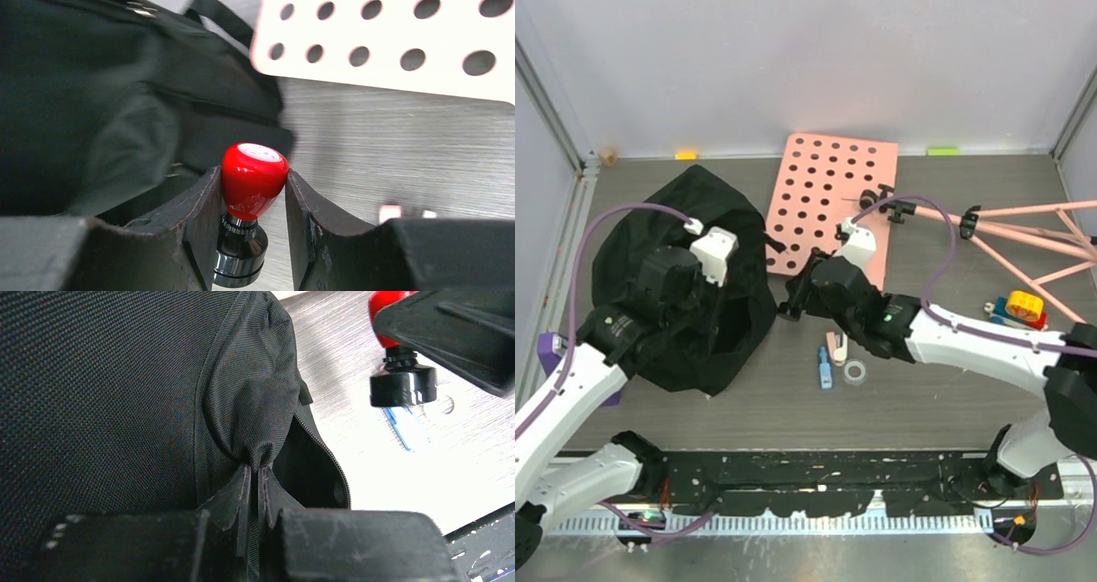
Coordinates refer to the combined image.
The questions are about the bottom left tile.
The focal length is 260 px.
**Are the gripper fingertips closer than 5 centimeters to the student bag at pixel 122,382?**
no

